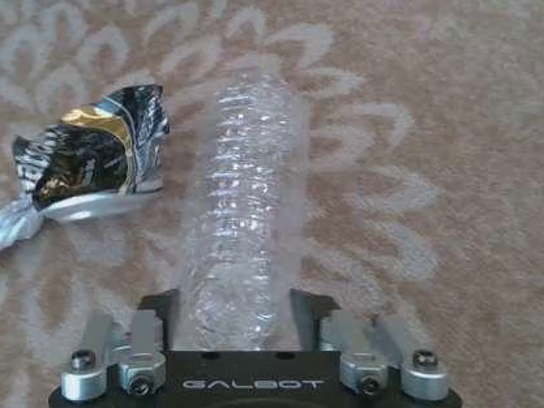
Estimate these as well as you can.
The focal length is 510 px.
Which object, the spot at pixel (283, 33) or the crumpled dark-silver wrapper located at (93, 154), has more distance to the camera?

spot at pixel (283, 33)

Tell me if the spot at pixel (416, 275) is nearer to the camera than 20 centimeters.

no

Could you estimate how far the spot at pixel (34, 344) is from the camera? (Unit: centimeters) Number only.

24.9

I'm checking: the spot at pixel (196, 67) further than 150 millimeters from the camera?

yes

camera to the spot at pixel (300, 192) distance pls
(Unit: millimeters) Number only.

314

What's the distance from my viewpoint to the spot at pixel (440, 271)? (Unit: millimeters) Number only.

290

